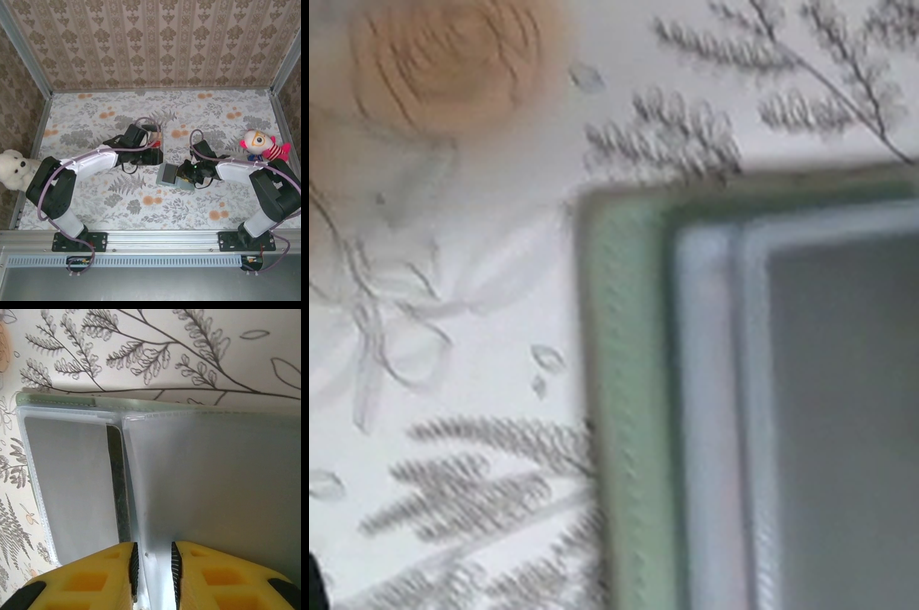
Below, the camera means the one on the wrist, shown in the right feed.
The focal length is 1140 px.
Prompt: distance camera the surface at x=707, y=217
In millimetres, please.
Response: 168mm

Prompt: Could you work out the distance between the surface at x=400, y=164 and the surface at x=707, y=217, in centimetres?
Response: 4.6cm

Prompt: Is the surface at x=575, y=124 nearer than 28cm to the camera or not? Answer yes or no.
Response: yes

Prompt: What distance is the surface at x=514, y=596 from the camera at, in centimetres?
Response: 16.6cm

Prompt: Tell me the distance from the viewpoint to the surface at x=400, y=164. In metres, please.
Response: 0.152m

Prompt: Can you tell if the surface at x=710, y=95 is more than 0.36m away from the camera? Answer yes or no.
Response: no

